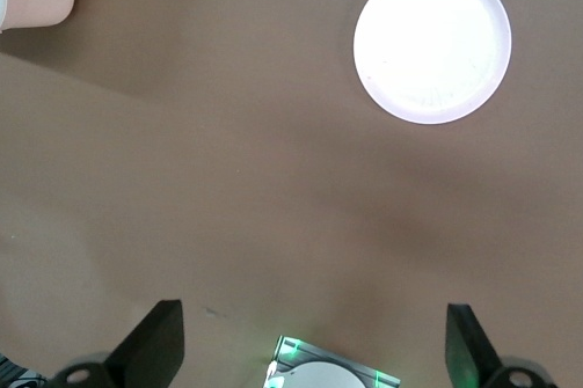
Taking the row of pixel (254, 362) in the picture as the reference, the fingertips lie above it.
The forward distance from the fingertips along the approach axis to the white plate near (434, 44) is 40 cm.
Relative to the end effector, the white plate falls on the right.
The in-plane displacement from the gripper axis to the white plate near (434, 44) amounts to 12 cm right and 14 cm up.
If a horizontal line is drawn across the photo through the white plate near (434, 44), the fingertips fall below it.
